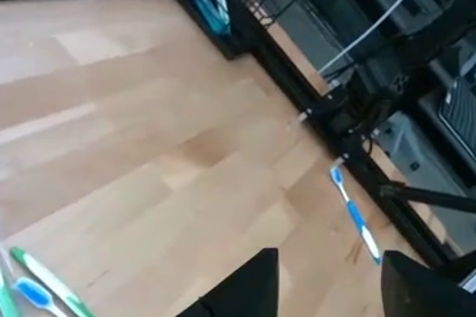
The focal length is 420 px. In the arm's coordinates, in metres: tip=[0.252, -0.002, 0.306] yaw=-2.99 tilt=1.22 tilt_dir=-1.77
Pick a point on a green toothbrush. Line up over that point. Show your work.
Green toothbrush: pixel (53, 282)
Going straight down, the gripper lands: below the image
Error right in the image ~ -0.004 m
Error up in the image ~ 0.123 m
Image right, in the arm's axes = (cos(yaw), sin(yaw)) = (cos(-2.99), sin(-2.99)) = (-0.989, -0.151)
Image up, in the arm's axes = (-sin(yaw), cos(yaw)) = (0.151, -0.989)
Move = error right * image right + error up * image up = -0.004 * (-0.989, -0.151) + 0.123 * (0.151, -0.989) = (0.023, -0.121) m
New position = tip + move = (0.252, -0.002) + (0.023, -0.121) = (0.275, -0.123) m
Distance to move = sqrt(0.023**2 + (-0.121)**2) = 0.123 m
Lined up before moving (within 0.02 m)? 0.123 >= 0.02, so no
